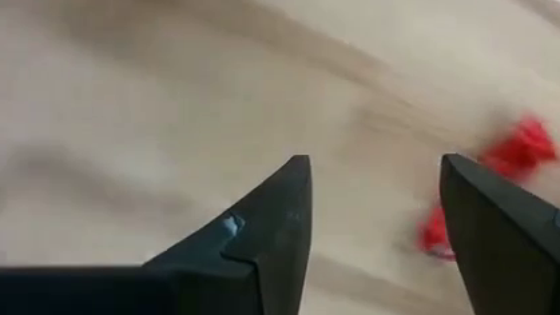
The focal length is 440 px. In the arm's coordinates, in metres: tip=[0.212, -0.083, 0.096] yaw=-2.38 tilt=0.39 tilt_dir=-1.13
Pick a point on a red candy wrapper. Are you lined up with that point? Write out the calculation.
Red candy wrapper: pixel (513, 158)
Where the gripper would land: (339, 143)
Gap right in the image ≈ 0.091 m
Gap up in the image ≈ -0.008 m
Image right, in the arm's axes = (cos(yaw), sin(yaw)) = (cos(-2.38), sin(-2.38)) = (-0.724, -0.690)
Image up, in the arm's axes = (-sin(yaw), cos(yaw)) = (0.690, -0.724)
Move = gap right · image right + gap up · image up = 0.091 · (-0.724, -0.690) + (-0.008) · (0.690, -0.724) = (-0.071, -0.057) m
Goal = tip + move = (0.212, -0.083) + (-0.071, -0.057) = (0.141, -0.140) m
Distance to move = √((-0.071)² + (-0.057)²) = 0.091 m
Lined up (within 0.02 m)? 0.091 ≥ 0.02, so no
